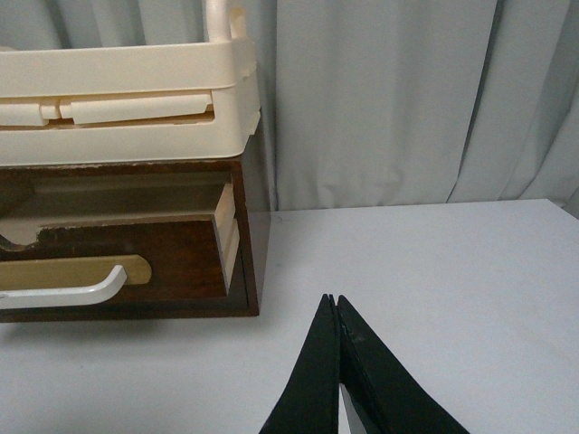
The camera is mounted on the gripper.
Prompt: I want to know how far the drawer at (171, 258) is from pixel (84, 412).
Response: ~0.214 metres

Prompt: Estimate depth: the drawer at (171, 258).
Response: ~0.301 metres

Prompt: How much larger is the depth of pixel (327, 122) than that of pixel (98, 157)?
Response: ~0.266 metres

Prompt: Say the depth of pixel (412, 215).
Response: ~0.703 metres

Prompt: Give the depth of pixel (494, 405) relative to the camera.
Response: ~0.368 metres

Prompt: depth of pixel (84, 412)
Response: ~0.369 metres

